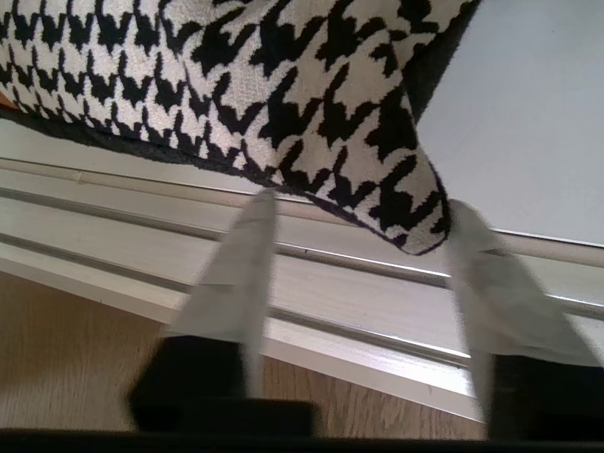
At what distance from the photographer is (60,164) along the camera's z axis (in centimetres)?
35.3

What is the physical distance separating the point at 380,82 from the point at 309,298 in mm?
170

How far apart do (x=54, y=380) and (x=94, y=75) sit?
410 mm

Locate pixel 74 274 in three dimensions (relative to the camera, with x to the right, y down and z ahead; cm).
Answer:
(-19.0, 4.0, 34.9)

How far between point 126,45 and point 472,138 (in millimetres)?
168

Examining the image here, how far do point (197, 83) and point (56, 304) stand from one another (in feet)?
1.365

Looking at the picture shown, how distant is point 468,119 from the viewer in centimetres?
21.1

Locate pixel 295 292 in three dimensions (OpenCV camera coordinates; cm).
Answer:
(-0.4, 4.2, 26.1)

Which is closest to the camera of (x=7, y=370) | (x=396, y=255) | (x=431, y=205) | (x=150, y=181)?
(x=431, y=205)

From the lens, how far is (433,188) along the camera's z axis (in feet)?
0.380

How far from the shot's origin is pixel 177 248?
0.301 metres

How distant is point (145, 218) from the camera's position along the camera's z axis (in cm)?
31.5

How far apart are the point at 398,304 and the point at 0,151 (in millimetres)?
385

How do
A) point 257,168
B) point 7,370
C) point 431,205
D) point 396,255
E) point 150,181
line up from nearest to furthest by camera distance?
1. point 431,205
2. point 257,168
3. point 396,255
4. point 150,181
5. point 7,370

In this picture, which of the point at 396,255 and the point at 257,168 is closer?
the point at 257,168

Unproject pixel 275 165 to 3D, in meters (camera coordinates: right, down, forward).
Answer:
(-0.009, -0.020, 0.137)

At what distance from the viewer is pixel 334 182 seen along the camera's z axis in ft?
0.419

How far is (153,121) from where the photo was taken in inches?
6.88

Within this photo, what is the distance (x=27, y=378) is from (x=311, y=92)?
0.519 meters

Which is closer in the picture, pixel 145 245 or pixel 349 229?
pixel 349 229

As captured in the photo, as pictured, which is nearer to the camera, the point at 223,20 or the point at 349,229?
the point at 223,20

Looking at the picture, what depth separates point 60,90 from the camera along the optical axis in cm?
19.4

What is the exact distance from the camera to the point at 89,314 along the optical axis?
43.5cm
